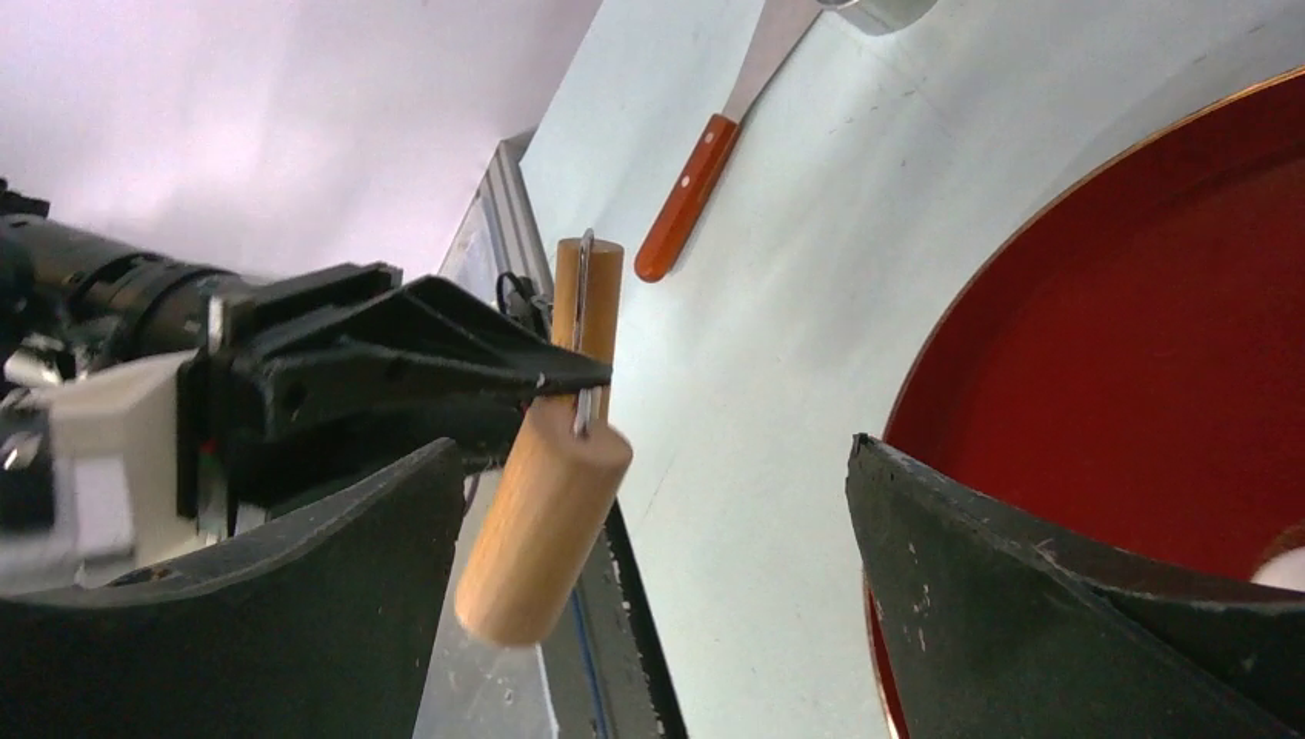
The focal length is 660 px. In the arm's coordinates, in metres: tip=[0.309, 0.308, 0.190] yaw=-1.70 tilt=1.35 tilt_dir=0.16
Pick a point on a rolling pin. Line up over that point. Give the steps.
Rolling pin: pixel (568, 461)
Where the gripper would land: (1010, 504)
Error right in the image ~ -0.021 m
Error up in the image ~ -0.001 m
Image right, in the arm's axes = (cos(yaw), sin(yaw)) = (cos(-1.70), sin(-1.70)) = (-0.129, -0.992)
Image up, in the arm's axes = (-sin(yaw), cos(yaw)) = (0.992, -0.129)
Move = error right * image right + error up * image up = -0.021 * (-0.129, -0.992) + (-0.001) * (0.992, -0.129) = (0.002, 0.021) m
Target = tip + move = (0.309, 0.308) + (0.002, 0.021) = (0.311, 0.329) m
Distance to move = sqrt(0.002**2 + 0.021**2) = 0.021 m
Lined up to begin with (within 0.02 m)? 0.021 >= 0.02, so no
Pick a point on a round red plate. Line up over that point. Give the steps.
Round red plate: pixel (1102, 396)
Where the gripper would land: (1010, 504)
Error right in the image ~ 0.039 m
Error up in the image ~ 0.033 m
Image right, in the arm's axes = (cos(yaw), sin(yaw)) = (cos(-1.70), sin(-1.70)) = (-0.129, -0.992)
Image up, in the arm's axes = (-sin(yaw), cos(yaw)) = (0.992, -0.129)
Move = error right * image right + error up * image up = 0.039 * (-0.129, -0.992) + 0.033 * (0.992, -0.129) = (0.028, -0.043) m
Target = tip + move = (0.309, 0.308) + (0.028, -0.043) = (0.337, 0.265) m
Distance to move = sqrt(0.028**2 + (-0.043)**2) = 0.051 m
Lined up to begin with (within 0.02 m)? 0.051 >= 0.02, so no
